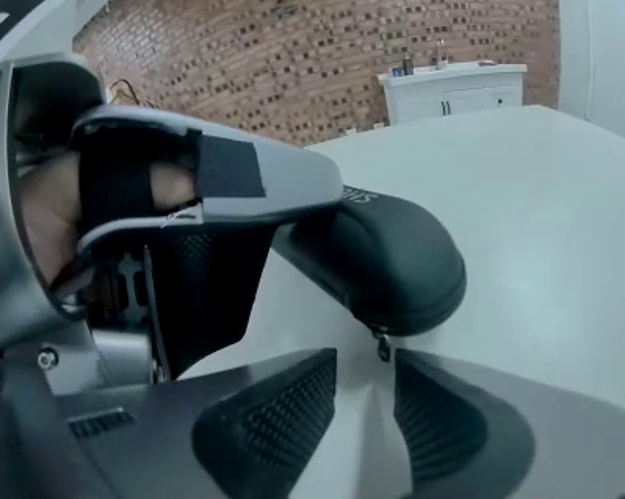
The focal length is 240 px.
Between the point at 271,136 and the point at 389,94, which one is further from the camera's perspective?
the point at 271,136

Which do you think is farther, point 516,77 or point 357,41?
point 357,41

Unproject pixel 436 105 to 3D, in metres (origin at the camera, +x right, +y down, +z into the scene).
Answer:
(0.765, -0.931, 1.227)

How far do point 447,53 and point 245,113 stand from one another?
67.55 inches

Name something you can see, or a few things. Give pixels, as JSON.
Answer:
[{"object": "glasses case", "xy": [393, 255]}]

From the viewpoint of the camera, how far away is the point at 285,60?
60.16 inches

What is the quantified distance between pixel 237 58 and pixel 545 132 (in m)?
2.097

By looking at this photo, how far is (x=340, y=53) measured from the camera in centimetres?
145.5

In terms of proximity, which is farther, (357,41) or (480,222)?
(357,41)

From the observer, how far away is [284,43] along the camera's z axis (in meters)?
1.444

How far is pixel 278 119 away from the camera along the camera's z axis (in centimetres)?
184.4

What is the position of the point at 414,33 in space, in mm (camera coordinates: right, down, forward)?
(690, -1622, 1260)

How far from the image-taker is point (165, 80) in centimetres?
166.7

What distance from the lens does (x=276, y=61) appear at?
1.542 metres

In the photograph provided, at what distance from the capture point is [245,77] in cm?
163.9

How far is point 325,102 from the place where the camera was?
1.712 metres

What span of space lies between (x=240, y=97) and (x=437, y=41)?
1.639m
